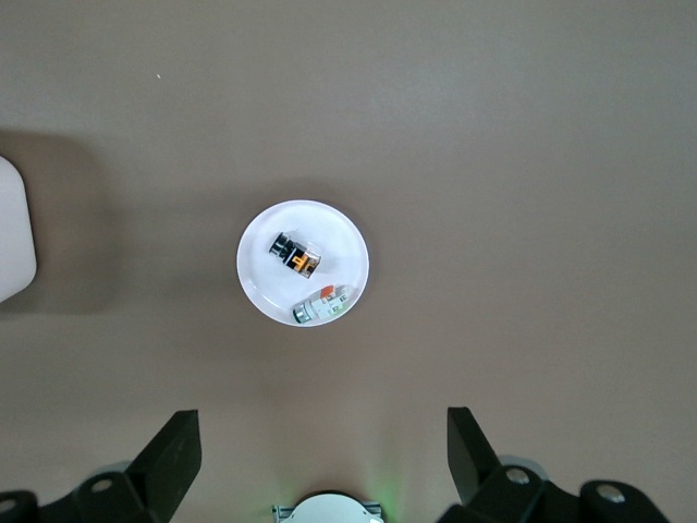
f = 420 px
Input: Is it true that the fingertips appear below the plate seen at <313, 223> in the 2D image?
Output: yes
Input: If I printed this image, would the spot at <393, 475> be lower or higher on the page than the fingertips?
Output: lower
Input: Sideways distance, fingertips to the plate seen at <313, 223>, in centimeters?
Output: 3.8 cm left
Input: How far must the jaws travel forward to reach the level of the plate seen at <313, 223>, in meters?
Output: 0.434 m
